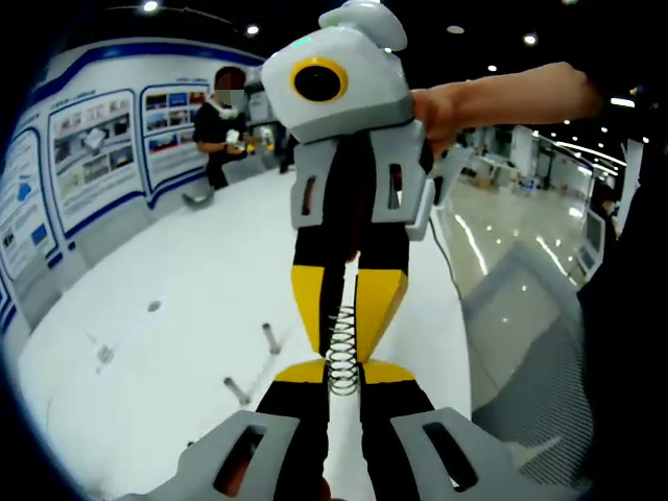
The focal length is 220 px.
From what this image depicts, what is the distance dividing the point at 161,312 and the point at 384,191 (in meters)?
0.473

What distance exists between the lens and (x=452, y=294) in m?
0.388

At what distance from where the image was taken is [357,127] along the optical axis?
11.0 centimetres

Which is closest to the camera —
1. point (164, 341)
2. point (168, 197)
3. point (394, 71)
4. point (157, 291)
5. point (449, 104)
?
point (394, 71)

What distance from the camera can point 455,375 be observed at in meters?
0.245

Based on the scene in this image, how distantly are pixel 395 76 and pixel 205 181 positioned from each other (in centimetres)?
276.1

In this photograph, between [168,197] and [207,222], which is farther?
[168,197]

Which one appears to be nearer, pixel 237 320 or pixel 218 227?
pixel 237 320

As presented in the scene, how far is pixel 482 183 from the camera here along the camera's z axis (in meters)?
4.502

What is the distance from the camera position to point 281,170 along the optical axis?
146.4cm

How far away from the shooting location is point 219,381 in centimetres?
24.0

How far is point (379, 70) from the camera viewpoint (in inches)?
2.95

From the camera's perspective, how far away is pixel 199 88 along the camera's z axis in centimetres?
160.0

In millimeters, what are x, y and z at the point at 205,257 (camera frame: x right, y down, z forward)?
(-352, 5, 515)

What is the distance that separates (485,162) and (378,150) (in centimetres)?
610.1

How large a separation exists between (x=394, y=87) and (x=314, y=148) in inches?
2.48

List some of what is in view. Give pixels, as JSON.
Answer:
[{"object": "coiled silver wire spring", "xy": [343, 351]}]

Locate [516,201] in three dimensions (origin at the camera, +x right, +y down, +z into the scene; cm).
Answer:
(422.5, -126.9, 387.7)
